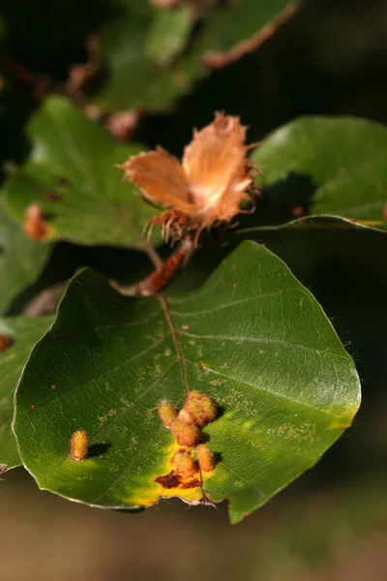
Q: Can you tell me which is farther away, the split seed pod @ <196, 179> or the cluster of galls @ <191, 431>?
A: Farther: the split seed pod
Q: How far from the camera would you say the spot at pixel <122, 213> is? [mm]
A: Estimated at 217 millimetres.
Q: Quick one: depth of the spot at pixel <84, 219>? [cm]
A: Roughly 21.8 centimetres from the viewpoint.
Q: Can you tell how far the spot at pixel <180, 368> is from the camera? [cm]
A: Somewhere near 16.9 centimetres.
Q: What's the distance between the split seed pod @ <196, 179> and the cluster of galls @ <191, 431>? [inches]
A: It's about 2.0 inches.
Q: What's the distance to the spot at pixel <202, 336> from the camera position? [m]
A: It's about 0.174 metres away.
